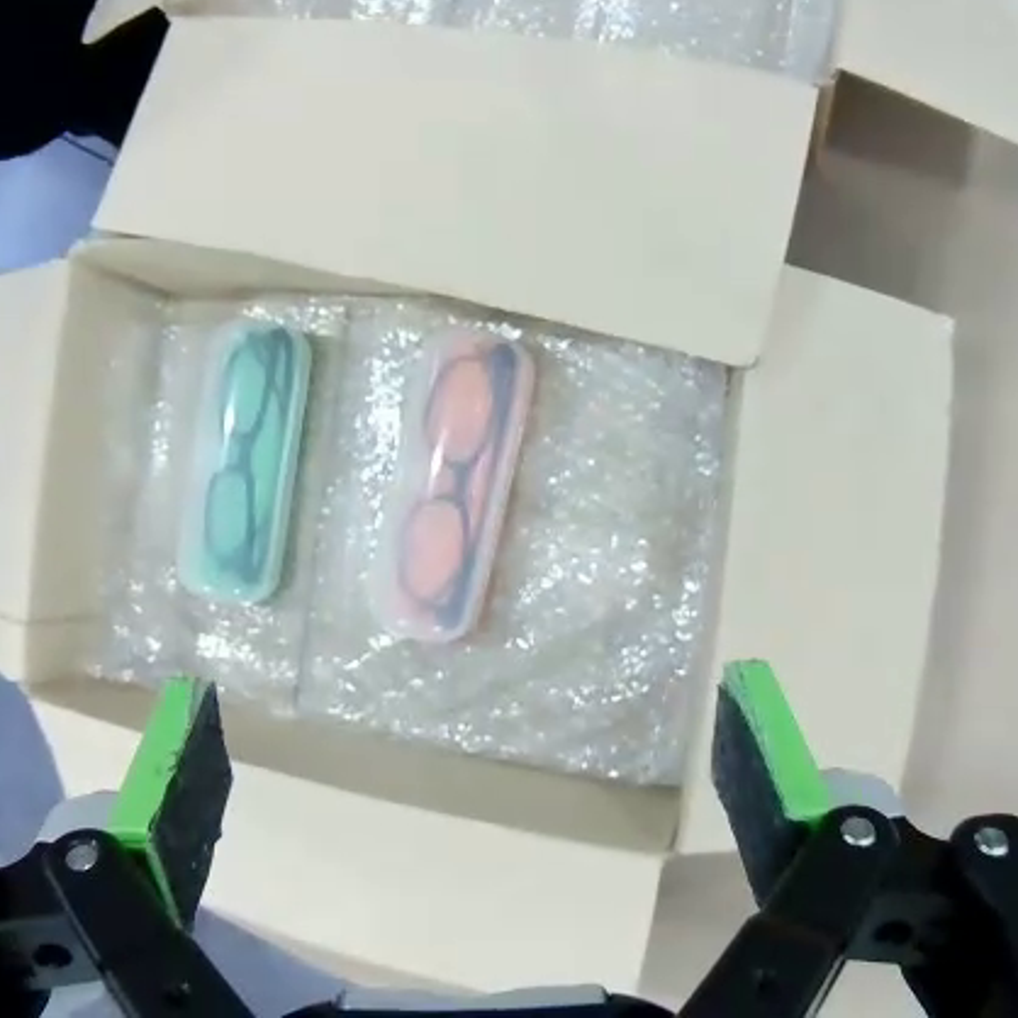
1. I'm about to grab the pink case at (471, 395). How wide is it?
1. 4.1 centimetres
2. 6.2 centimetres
2. 6.2 centimetres
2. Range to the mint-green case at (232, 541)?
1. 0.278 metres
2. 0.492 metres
2. 0.492 metres
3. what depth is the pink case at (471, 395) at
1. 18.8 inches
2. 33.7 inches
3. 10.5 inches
1. 18.8 inches
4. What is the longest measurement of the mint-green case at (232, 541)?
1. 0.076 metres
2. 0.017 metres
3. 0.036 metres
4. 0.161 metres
4. 0.161 metres
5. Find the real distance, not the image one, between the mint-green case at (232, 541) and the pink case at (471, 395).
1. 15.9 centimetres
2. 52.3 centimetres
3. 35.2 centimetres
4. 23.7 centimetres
1. 15.9 centimetres
